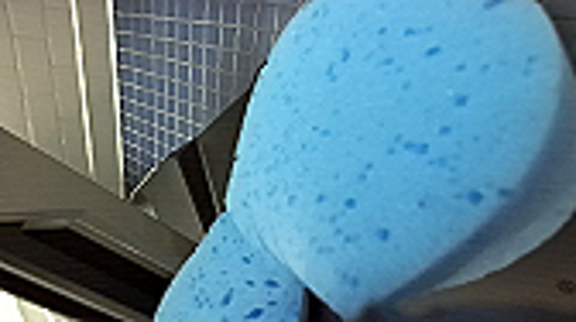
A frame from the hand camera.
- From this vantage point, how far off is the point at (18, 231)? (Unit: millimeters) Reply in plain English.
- The camera is 202 millimeters from the point at (18, 231).
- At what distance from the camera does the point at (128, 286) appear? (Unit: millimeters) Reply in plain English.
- Its depth is about 232 millimeters.
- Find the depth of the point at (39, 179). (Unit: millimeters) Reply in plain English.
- I'd say 215 millimeters.
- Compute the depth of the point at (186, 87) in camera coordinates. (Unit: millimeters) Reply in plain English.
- Roughly 843 millimeters.
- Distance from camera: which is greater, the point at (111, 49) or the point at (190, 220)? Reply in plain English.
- That's the point at (111, 49).
